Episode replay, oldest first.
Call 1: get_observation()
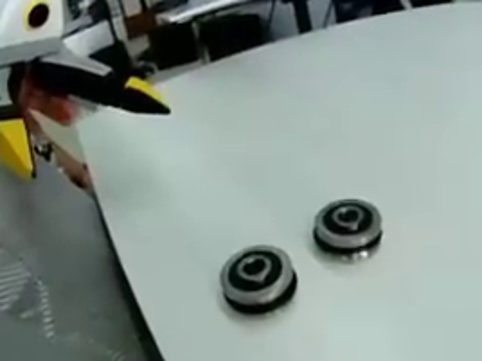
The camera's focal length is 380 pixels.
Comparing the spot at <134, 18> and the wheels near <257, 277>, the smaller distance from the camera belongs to the wheels near <257, 277>.
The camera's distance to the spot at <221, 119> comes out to 435 mm.
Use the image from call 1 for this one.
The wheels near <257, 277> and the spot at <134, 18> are 4487 mm apart.
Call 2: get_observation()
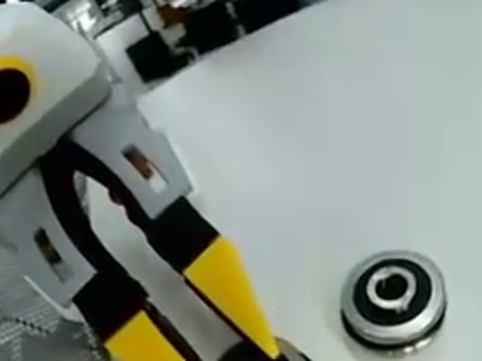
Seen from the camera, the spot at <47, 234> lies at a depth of 138 mm.
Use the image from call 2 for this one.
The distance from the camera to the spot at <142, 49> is 3413 mm.
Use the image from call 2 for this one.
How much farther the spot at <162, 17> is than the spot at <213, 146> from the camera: 3540 mm.
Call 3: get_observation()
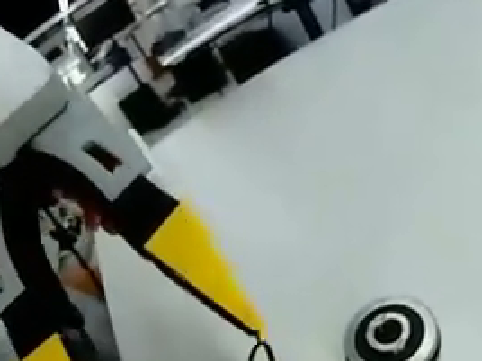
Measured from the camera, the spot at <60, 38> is 4800 mm away.
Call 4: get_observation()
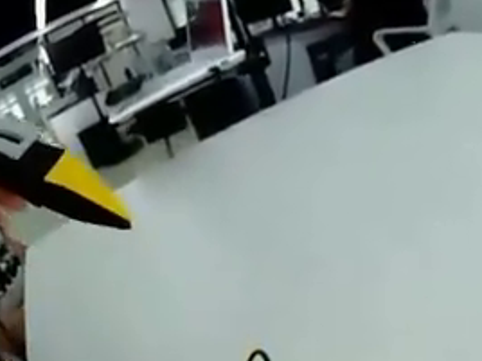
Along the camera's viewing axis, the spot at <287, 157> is 464 mm out.
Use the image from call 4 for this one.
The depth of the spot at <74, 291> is 360 mm.
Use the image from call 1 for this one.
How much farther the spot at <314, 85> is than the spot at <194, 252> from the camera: 208 mm.
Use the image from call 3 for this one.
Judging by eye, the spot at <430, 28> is 453 mm from the camera.
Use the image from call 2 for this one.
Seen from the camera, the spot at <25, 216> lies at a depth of 140 mm.
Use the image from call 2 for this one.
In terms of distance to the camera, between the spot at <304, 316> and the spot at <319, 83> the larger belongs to the spot at <319, 83>.
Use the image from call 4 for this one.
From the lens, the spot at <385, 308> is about 215 mm away.
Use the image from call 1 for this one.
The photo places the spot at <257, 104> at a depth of 447 mm.
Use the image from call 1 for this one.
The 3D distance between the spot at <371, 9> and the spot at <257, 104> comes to 1881 mm.
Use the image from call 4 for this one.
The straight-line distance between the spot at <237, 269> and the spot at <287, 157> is 201 mm.
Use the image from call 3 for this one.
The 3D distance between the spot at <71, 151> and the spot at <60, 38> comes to 5698 mm.
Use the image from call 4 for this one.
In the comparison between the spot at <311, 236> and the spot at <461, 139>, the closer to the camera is the spot at <311, 236>.
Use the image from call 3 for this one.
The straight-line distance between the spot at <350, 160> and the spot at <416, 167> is 58 mm.
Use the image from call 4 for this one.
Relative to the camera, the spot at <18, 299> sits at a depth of 641 mm.
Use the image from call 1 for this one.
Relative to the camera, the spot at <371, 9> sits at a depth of 1939 mm.
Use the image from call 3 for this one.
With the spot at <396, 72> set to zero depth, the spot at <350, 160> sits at -92 mm.
